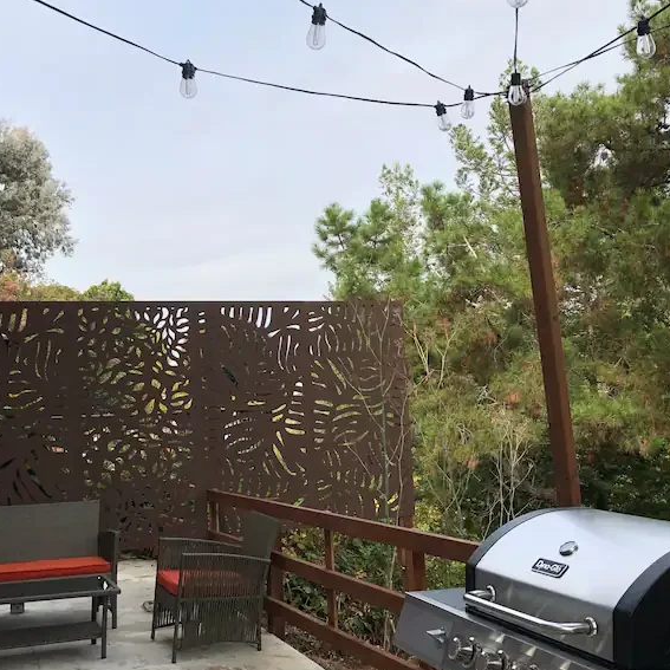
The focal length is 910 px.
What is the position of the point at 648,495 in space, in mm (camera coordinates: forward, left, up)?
(10865, -3790, -1944)

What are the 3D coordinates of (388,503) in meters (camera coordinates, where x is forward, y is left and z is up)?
(8.53, -0.50, -1.59)

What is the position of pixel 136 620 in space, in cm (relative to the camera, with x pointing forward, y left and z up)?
(586, 128, -185)

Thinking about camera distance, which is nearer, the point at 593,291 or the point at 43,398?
the point at 43,398

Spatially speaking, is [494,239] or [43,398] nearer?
[43,398]

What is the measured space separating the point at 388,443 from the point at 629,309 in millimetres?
3574

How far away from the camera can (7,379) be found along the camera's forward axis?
25.1 ft

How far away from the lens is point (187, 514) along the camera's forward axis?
25.8ft

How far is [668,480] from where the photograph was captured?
1089 cm

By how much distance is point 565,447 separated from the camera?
12.7 feet

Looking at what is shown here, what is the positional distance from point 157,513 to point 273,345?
5.91 feet

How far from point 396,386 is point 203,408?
1.85 metres

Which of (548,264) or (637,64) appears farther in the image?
(637,64)

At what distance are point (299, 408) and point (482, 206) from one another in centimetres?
608

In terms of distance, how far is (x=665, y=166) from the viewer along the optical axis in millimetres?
10069

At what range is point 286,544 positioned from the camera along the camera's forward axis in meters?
8.49

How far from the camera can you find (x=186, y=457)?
792cm

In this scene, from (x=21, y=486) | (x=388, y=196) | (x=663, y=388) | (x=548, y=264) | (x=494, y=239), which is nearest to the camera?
(x=548, y=264)

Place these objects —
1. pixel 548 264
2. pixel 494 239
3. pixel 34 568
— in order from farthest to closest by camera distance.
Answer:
pixel 494 239, pixel 34 568, pixel 548 264

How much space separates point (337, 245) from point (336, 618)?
38.8ft

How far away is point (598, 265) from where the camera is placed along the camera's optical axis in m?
10.2

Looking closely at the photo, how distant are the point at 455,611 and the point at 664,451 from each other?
30.6 ft

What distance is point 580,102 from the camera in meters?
10.2
